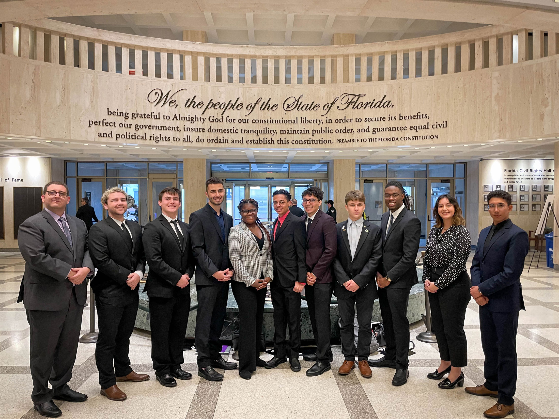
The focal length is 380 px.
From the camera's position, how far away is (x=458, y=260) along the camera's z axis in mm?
3287

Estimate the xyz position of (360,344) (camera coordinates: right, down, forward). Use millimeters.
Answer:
(817, 1371, 3834)

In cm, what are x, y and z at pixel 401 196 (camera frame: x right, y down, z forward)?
(119, -13, 369)

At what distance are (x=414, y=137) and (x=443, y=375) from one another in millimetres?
6039

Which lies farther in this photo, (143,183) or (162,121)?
(143,183)

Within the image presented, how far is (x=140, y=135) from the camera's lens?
8352 mm

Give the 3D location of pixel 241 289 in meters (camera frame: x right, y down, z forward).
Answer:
(-0.38, 0.79, 3.71)

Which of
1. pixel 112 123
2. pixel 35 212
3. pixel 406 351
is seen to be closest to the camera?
pixel 406 351

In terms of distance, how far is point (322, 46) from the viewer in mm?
8695

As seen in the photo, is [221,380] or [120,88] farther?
[120,88]

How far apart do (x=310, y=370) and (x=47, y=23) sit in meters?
8.22

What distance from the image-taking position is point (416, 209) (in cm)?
1544

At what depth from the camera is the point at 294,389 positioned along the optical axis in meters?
3.45

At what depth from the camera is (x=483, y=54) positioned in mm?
8500

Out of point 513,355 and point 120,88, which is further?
point 120,88

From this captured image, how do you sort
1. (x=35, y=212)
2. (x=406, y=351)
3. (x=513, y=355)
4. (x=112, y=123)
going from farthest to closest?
(x=35, y=212), (x=112, y=123), (x=406, y=351), (x=513, y=355)

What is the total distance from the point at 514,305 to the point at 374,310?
7.29ft

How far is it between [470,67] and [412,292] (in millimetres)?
7726

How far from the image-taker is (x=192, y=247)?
144 inches

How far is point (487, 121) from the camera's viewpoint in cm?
804

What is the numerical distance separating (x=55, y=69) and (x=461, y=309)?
8290 mm

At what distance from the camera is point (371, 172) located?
1528 centimetres

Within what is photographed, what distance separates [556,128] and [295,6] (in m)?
6.83
